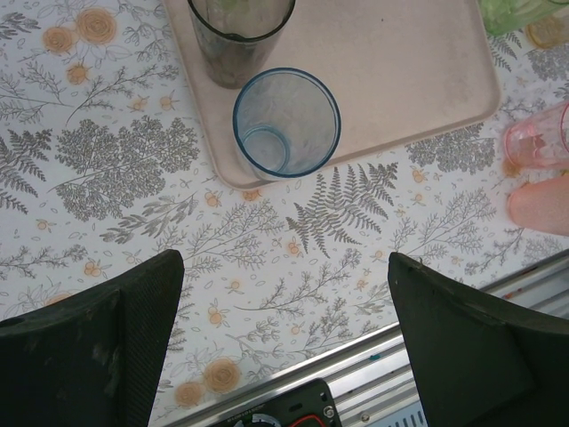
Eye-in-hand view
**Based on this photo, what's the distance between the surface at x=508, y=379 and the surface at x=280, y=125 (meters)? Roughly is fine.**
~0.34 m

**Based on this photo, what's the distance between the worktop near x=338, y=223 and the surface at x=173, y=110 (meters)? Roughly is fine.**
~0.23 m

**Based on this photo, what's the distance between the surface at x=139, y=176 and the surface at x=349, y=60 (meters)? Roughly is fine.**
~0.28 m

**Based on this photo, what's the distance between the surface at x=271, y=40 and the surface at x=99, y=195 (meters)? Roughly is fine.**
~0.24 m

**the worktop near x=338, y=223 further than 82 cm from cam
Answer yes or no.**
No

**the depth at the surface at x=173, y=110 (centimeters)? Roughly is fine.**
~38 cm

